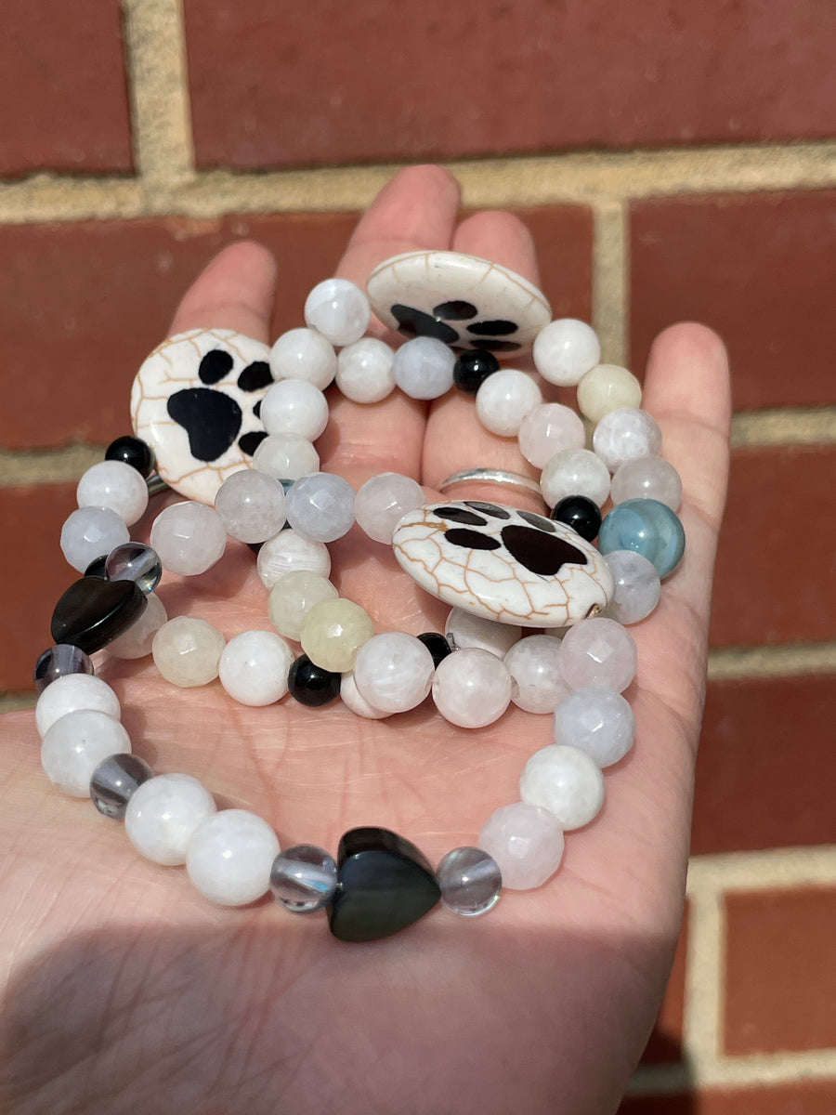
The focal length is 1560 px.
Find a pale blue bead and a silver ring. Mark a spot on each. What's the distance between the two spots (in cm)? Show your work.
Pale blue bead: pixel (645, 533), depth ≈ 19.2 cm
Silver ring: pixel (490, 478), depth ≈ 20.8 cm
Gap in the image plane ≈ 2.0 cm
Depth gap = 20.8 - 19.2 = 1.6 cm
Total distance = sqrt(gap in the image plane^2 + depth gap^2) = sqrt(2.0^2 + 1.6^2) = 2.6 cm
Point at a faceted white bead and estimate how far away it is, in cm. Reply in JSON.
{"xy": [232, 857], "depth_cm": 16.0}
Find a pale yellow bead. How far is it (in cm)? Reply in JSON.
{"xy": [335, 634], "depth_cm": 18.3}
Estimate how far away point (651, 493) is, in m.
0.200
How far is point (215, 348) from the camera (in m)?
0.215
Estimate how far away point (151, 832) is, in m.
0.162
